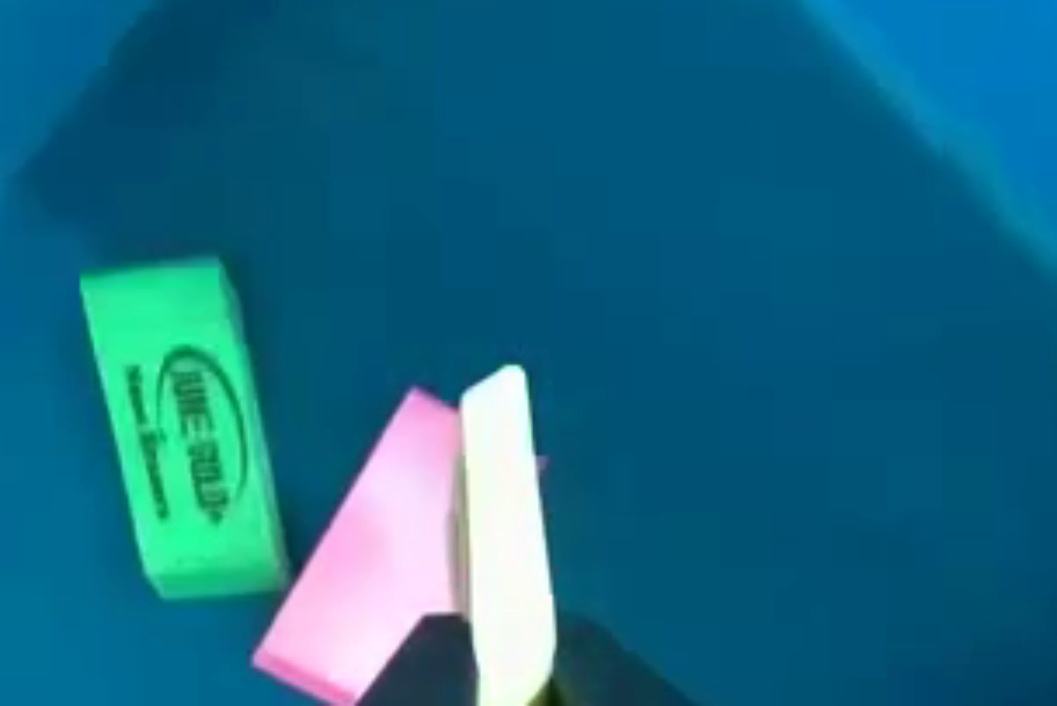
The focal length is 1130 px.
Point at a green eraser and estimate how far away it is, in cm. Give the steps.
Location: (182, 432)
Edges: (154, 266), (215, 598)
Size in pixels = sqrt((215 - 154)^2 + (598 - 266)^2) = 338 px
Real size: about 4.8 cm
Depth = focal length * real size / size in pixels = 1130 * 4.8 / 338 = 16.0 cm
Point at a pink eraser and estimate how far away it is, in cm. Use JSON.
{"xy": [359, 551], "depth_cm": 16.2}
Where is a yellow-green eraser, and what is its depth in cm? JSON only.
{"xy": [498, 544], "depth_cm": 10.4}
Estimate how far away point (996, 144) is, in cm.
14.3
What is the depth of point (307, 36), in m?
0.146
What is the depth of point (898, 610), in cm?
16.6
